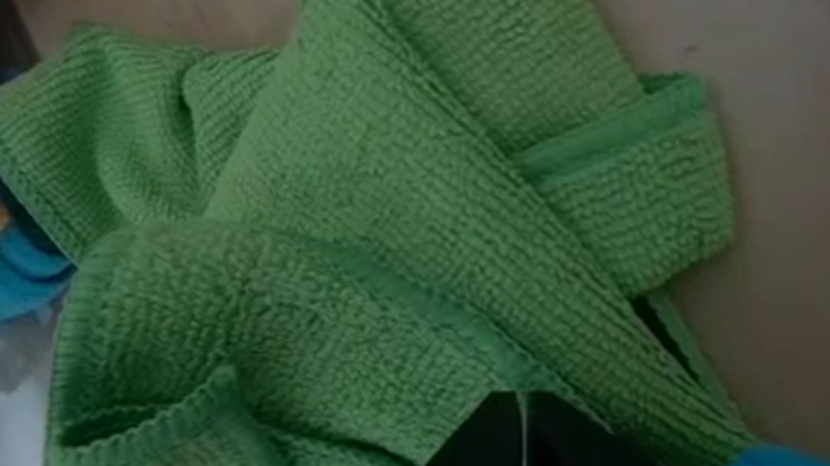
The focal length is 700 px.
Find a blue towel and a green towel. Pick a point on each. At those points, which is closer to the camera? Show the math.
Blue towel: pixel (7, 281), depth ~ 20.5 cm
Green towel: pixel (367, 214), depth ~ 11.3 cm
Compare the depths: 11.3 < 20.5
Closer: green towel
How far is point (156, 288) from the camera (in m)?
0.109
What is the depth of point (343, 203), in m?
0.114
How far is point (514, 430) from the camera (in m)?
0.090
